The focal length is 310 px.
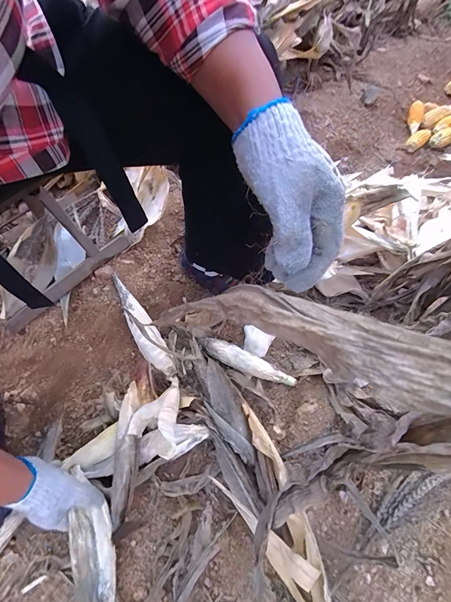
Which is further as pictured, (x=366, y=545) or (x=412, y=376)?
(x=366, y=545)

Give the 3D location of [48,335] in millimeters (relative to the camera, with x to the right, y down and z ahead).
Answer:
(-349, 67, 614)

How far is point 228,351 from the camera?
0.614m

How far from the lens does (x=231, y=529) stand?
0.467 metres

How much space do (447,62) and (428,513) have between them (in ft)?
4.708

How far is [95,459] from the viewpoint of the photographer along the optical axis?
1.644ft

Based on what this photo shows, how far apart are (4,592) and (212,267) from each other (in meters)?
0.606

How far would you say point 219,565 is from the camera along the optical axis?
44.6 cm

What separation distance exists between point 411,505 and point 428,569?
91mm

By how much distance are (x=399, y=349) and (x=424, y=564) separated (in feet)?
1.888

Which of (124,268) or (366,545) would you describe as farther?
(124,268)

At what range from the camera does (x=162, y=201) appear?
69.1 cm

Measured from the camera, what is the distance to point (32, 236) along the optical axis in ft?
2.103

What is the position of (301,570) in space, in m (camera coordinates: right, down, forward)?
(0.092, 0.329, 0.382)

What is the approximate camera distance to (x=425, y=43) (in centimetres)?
126.7

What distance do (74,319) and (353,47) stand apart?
1.225 meters

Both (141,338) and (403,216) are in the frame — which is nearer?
(141,338)

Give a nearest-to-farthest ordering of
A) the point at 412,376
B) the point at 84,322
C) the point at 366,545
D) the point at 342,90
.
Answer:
1. the point at 412,376
2. the point at 366,545
3. the point at 84,322
4. the point at 342,90

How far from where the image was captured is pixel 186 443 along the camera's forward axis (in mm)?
528

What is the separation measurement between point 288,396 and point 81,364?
0.411 m

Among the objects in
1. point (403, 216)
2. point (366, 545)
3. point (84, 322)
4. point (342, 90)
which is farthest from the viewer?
point (342, 90)

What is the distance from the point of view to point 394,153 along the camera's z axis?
1.018 m

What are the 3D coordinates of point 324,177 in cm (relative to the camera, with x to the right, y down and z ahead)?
(7.5, -9.4, 23.9)
